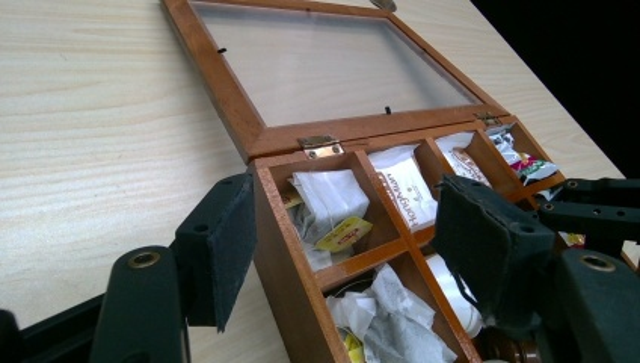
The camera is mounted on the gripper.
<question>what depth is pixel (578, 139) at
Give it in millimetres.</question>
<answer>About 458 mm</answer>
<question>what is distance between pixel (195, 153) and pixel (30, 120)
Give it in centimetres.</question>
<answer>About 8.7 cm</answer>
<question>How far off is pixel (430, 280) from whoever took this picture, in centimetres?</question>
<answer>About 16.6 cm</answer>
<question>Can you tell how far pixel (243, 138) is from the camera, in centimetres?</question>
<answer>About 17.2 cm</answer>
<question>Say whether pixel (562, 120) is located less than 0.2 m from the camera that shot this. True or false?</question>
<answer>False</answer>
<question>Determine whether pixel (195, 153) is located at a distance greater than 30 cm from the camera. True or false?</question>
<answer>False</answer>
